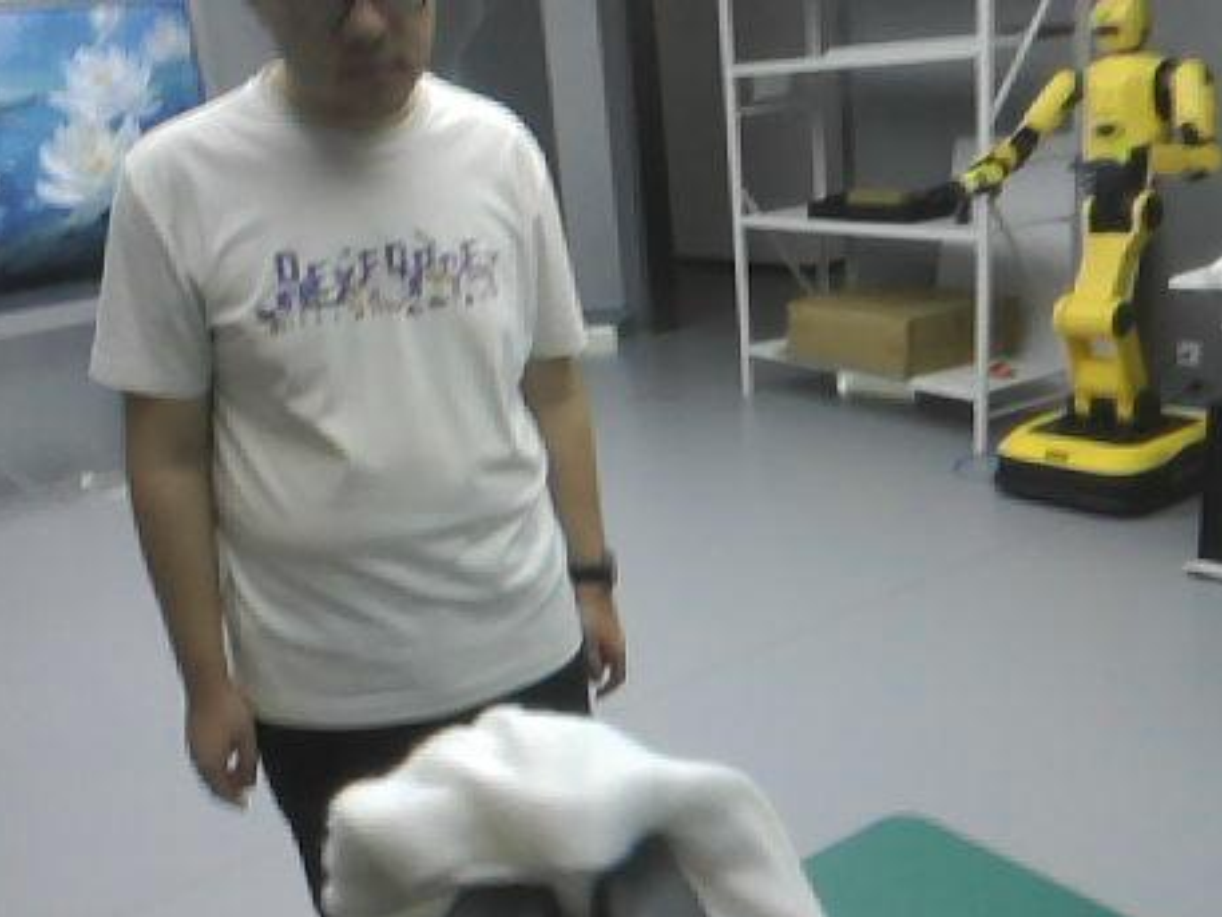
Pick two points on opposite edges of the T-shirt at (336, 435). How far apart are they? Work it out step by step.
Real span ≈ 55.1 cm
Edges: (331, 726), (342, 132)
Apparent span = √((342 - 331)² + (726 - 132)²) = 594 px
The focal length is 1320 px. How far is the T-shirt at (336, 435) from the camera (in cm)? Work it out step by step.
Depth = focal length · real span / apparent span = 1320 · 55.1 / 594 = 122.4 cm
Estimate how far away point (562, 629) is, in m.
1.379
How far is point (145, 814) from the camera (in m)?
2.917
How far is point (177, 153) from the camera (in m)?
1.144
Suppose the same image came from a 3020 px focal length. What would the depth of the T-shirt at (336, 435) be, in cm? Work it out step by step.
Depth = focal length · real span / apparent span = 3020 · 55.1 / 594 = 280.1 cm
